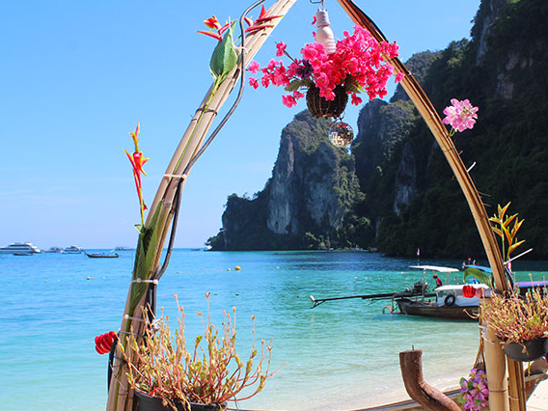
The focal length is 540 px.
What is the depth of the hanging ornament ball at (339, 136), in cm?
235.4
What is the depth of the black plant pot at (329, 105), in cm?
213.7
